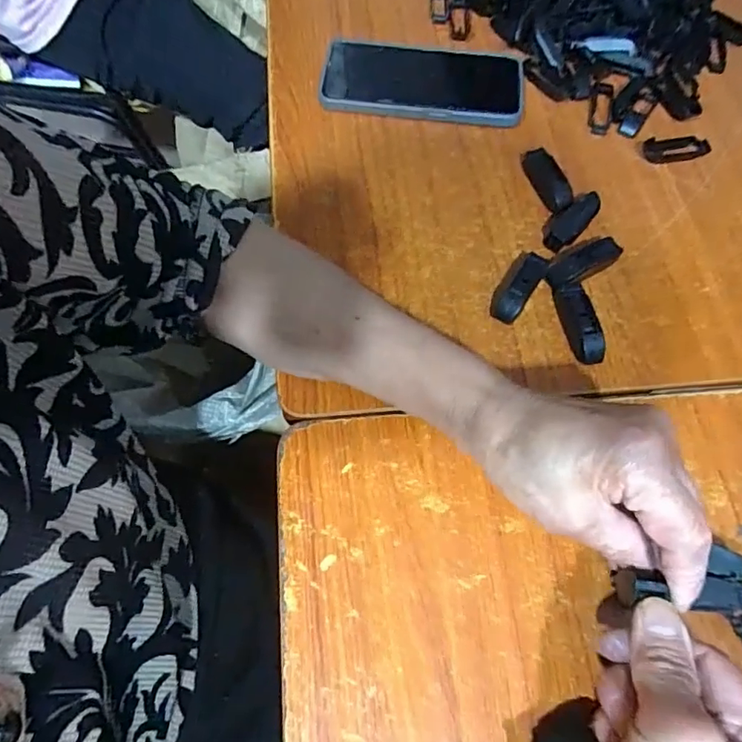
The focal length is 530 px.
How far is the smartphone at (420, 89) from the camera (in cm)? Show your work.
Edges: (322, 74), (523, 93)
Physical size across the line of sight ≈ 16.7 cm
Size in the image = √((523 - 322)² + (93 - 74)²) = 202 px
Distance from the camera = focal length × physical size / size in the image = 530 × 16.7 / 202 = 43.8 cm
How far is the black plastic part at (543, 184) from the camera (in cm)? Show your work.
Edges: (528, 150), (565, 207)
Physical size across the line of sight ≈ 5.1 cm
Size in the image = √((565 - 528)² + (207 - 150)²) = 68 px
Distance from the camera = focal length × physical size / size in the image = 530 × 5.1 / 68 = 39.8 cm
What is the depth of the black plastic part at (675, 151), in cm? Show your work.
Edges: (640, 151), (711, 148)
Physical size across the line of sight ≈ 5.6 cm
Size in the image = √((711 - 640)² + (151 - 148)²) = 71 px
Distance from the camera = focal length × physical size / size in the image = 530 × 5.6 / 71 = 41.8 cm
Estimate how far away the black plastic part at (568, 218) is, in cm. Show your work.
Edges: (543, 243), (600, 201)
Physical size across the line of sight ≈ 5.2 cm
Size in the image = √((600 - 543)² + (243 - 201)²) = 71 px
Distance from the camera = focal length × physical size / size in the image = 530 × 5.2 / 71 = 38.8 cm
